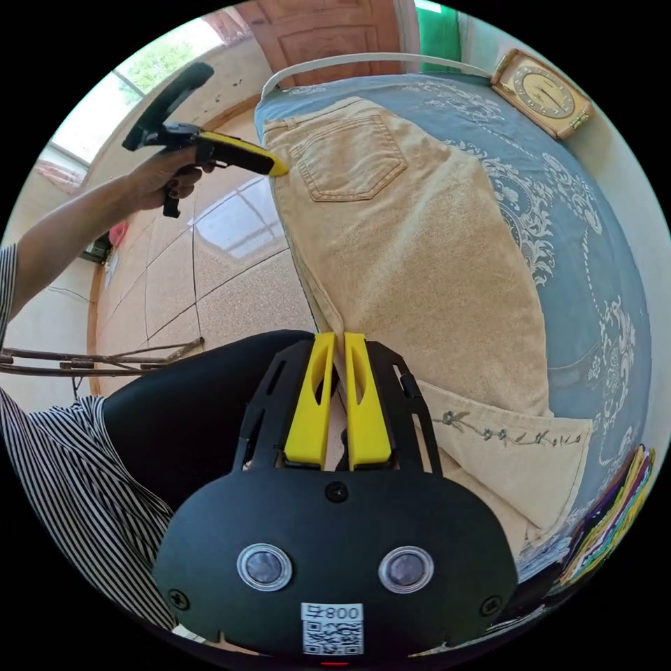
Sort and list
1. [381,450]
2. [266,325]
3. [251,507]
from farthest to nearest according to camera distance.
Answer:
1. [266,325]
2. [381,450]
3. [251,507]

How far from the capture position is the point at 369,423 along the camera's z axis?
7.1cm

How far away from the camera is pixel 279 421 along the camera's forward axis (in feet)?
0.226

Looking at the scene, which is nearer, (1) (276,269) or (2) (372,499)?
(2) (372,499)

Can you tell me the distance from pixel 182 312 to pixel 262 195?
0.913 m

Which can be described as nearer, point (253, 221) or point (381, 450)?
point (381, 450)

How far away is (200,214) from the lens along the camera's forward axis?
1.123m

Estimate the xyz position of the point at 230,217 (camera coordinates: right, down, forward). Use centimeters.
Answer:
(-70.4, -82.2, 102.7)

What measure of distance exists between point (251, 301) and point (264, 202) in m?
0.658

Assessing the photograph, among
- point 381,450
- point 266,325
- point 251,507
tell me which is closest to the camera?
point 251,507

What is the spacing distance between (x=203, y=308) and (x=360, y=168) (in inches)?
43.95

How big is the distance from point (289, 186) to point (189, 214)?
5.596 feet

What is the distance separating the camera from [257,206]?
0.987 meters

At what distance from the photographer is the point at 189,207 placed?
3.882 feet

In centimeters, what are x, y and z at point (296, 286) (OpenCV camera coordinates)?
(-18.9, -25.6, 86.3)

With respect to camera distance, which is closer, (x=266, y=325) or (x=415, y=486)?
(x=415, y=486)

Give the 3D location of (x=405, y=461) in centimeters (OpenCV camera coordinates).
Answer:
(2.3, 4.1, 5.8)

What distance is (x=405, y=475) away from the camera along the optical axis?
48mm

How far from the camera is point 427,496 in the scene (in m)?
0.042

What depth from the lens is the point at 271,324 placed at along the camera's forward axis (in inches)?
34.23

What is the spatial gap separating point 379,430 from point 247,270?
107.8cm

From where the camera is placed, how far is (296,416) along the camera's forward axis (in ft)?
0.236
